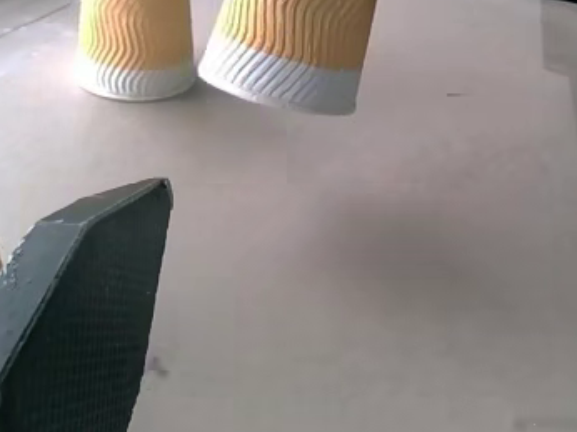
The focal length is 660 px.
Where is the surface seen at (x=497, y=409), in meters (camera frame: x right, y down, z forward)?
(0.075, 0.069, 0.235)

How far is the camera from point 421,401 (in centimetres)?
23.5

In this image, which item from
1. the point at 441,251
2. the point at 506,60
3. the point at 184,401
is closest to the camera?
the point at 184,401

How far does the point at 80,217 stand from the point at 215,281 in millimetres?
195

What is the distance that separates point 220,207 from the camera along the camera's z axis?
0.31 meters

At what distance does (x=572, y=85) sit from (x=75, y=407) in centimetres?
49.3

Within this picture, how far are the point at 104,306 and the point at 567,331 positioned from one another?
240 mm

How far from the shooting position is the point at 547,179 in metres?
0.37

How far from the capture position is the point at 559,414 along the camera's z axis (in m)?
0.23

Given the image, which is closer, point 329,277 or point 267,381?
point 267,381

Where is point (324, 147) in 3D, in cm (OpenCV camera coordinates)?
(2.1, -3.8, 36.4)

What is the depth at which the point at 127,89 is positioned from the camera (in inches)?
14.88

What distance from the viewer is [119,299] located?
0.267 ft

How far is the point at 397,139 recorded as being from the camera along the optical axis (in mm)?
384

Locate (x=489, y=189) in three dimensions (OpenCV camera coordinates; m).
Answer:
(0.110, -0.014, 0.351)

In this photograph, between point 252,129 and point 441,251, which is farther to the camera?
point 252,129

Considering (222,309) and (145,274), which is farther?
(222,309)

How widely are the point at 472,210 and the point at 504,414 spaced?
12.5 centimetres

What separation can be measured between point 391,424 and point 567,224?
16.7 cm

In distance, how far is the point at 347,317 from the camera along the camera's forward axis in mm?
263

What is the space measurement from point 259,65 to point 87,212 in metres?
0.22

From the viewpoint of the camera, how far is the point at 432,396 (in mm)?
237

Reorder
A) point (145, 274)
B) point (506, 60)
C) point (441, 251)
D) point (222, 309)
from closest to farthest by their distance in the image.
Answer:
1. point (145, 274)
2. point (222, 309)
3. point (441, 251)
4. point (506, 60)
